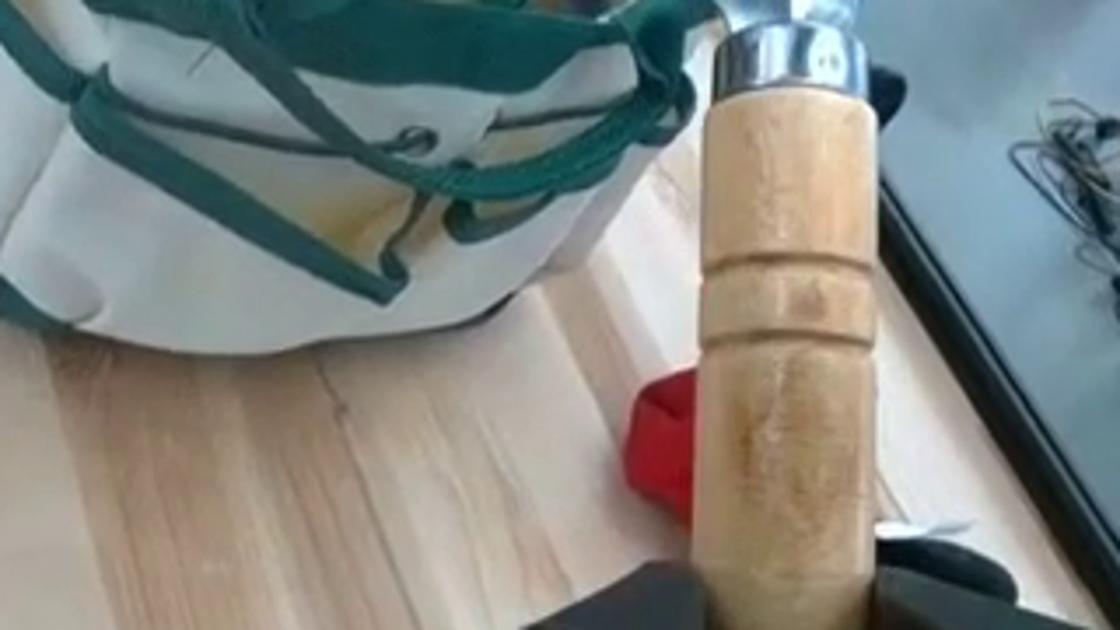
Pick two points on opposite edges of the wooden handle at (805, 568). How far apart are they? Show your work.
True size: about 1.4 cm
Edges: (701, 567), (869, 570)
Apparent size = sqrt((869 - 701)^2 + (570 - 567)^2) = 168 px
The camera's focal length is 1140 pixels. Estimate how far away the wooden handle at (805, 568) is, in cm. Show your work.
Depth = focal length * true size / apparent size = 1140 * 1.4 / 168 = 9.5 cm
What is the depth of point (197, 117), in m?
0.225
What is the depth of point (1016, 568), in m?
0.499
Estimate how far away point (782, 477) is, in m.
0.096
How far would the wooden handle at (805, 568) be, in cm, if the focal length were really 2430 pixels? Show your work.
Depth = focal length * true size / apparent size = 2430 * 1.4 / 168 = 20.2 cm
